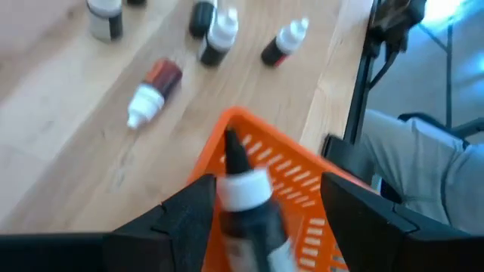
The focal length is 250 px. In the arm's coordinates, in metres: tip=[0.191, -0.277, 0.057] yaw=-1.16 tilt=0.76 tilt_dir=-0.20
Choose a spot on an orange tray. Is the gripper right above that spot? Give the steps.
Orange tray: pixel (291, 181)
Spot straight below the gripper: (254, 182)
Error right in the image ≈ 0.036 m
Error up in the image ≈ 0.003 m
Image right, in the arm's axes = (cos(yaw), sin(yaw)) = (cos(-1.16), sin(-1.16)) = (0.399, -0.917)
Image up, in the arm's axes = (-sin(yaw), cos(yaw)) = (0.917, 0.399)
Move = error right × image right + error up × image up = 0.036 × (0.399, -0.917) + 0.003 × (0.917, 0.399) = (0.017, -0.032) m
New position = tip + move = (0.191, -0.277) + (0.017, -0.032) = (0.208, -0.309) m
Length of the move = √(0.017² + (-0.032)²) = 0.036 m
Lined up (within 0.02 m)? 0.036 ≥ 0.02, so no
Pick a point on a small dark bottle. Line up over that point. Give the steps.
Small dark bottle: pixel (249, 204)
Spot straight below the gripper: (254, 182)
Error right in the image ≈ -0.001 m
Error up in the image ≈ -0.010 m
Image right, in the arm's axes = (cos(yaw), sin(yaw)) = (cos(-1.16), sin(-1.16)) = (0.399, -0.917)
Image up, in the arm's axes = (-sin(yaw), cos(yaw)) = (0.917, 0.399)
Move = error right × image right + error up × image up = -0.001 × (0.399, -0.917) + (-0.010) × (0.917, 0.399) = (-0.010, -0.003) m
New position = tip + move = (0.191, -0.277) + (-0.010, -0.003) = (0.181, -0.280) m
Length of the move = √((-0.010)² + (-0.003)²) = 0.010 m
Lined up to begin with (within 0.02 m)? 0.010 < 0.02, so yes
